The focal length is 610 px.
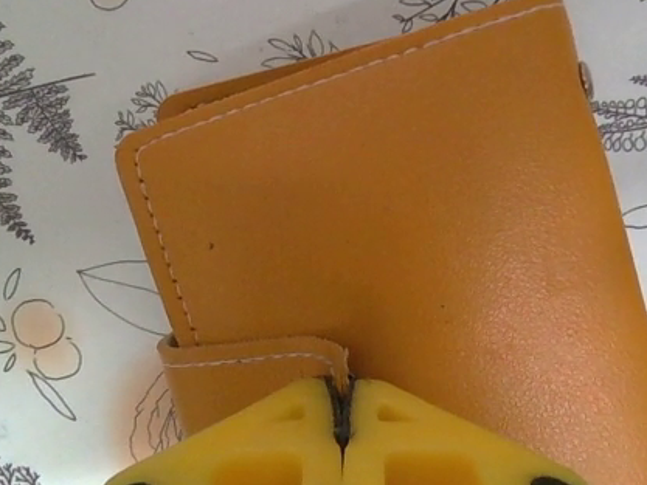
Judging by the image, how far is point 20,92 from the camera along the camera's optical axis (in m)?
0.114

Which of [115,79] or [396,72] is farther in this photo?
[115,79]

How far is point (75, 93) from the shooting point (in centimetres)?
11.3

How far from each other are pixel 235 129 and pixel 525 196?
0.047 meters

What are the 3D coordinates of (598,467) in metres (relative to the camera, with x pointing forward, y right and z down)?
(0.101, 0.045, 0.037)

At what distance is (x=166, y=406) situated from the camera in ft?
0.402

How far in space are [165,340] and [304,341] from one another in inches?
1.01

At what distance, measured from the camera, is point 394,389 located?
0.291 ft

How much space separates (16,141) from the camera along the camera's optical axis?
115 mm

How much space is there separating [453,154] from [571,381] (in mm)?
41

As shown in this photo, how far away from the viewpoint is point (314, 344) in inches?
3.87

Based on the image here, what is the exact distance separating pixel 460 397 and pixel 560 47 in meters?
0.058

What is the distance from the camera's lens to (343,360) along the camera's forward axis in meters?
0.097

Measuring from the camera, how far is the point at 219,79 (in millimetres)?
111

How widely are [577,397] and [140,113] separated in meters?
0.092

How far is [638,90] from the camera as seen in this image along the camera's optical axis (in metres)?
0.108

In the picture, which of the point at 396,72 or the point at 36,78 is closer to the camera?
the point at 396,72

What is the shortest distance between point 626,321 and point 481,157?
35 millimetres

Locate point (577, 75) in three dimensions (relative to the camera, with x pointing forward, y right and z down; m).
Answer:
(0.091, 0.040, -0.026)

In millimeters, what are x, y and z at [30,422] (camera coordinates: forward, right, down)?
(125, -59, 36)
